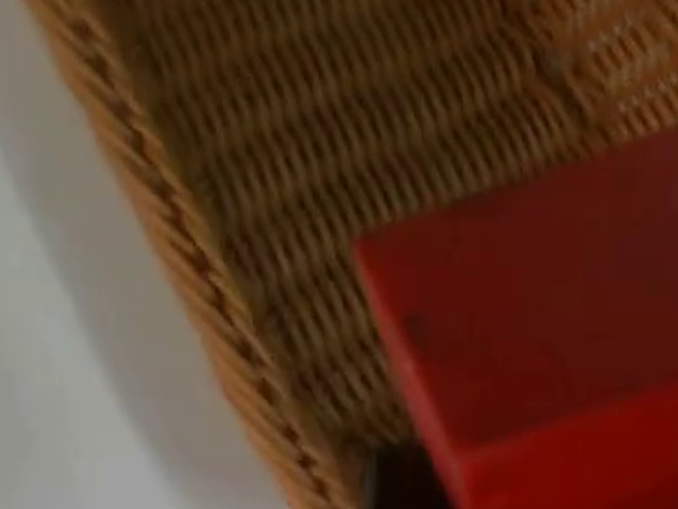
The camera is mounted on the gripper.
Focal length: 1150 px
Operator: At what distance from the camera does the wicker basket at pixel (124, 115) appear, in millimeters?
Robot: 298 mm
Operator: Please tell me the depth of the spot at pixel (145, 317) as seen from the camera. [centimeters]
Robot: 34.6 cm
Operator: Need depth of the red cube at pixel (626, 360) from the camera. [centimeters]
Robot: 8.7 cm
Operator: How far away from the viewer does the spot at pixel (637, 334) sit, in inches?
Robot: 3.5 in
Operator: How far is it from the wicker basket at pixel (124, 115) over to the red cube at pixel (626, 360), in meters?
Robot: 0.229 m
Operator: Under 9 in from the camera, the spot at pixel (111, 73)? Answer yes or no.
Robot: No
